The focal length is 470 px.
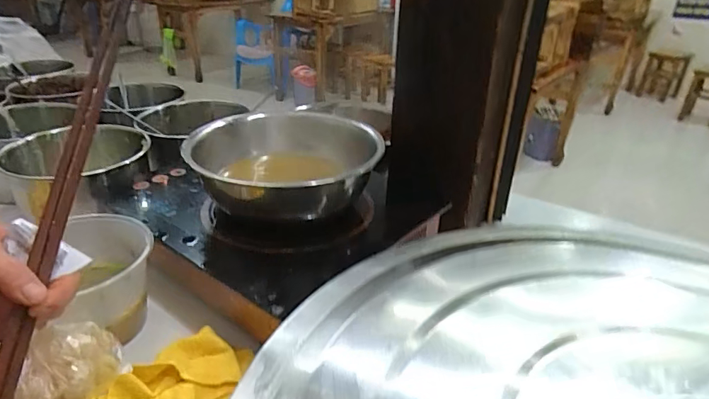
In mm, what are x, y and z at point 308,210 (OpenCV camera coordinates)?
(-56, 13, 574)

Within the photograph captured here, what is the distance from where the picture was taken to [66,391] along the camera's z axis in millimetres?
319

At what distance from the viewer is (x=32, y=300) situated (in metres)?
0.299

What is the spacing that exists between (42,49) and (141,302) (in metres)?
1.227

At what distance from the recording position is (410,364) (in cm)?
32.2

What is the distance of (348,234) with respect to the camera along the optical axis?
22.97 inches

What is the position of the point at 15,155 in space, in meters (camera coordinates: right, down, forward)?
(-0.539, -0.070, 0.730)

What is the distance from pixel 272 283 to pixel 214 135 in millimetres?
251

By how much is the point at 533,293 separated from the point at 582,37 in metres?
2.432

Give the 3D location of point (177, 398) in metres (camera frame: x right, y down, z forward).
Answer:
(-0.175, 0.196, 0.449)

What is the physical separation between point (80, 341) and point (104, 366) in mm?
31

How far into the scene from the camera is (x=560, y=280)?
16.75 inches

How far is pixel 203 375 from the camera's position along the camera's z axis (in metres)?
0.476

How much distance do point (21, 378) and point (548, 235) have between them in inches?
18.82

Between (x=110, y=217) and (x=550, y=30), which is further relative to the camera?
(x=550, y=30)

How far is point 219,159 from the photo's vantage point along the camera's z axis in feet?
2.245

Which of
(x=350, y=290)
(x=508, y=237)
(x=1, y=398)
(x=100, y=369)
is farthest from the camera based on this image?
(x=508, y=237)

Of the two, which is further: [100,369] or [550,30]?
[550,30]

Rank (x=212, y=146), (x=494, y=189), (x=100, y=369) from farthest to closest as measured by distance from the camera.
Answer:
1. (x=494, y=189)
2. (x=212, y=146)
3. (x=100, y=369)

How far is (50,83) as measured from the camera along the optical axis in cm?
111.7

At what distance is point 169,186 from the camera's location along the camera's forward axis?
70.0 cm

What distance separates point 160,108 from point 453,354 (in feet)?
2.602

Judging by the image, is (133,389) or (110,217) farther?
(110,217)
